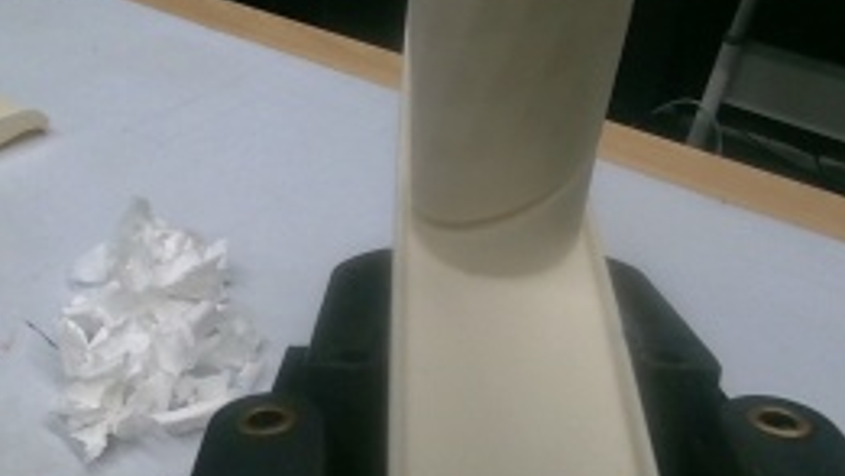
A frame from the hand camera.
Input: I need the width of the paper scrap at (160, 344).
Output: 6.8 cm
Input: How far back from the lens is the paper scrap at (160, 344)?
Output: 28.2 cm
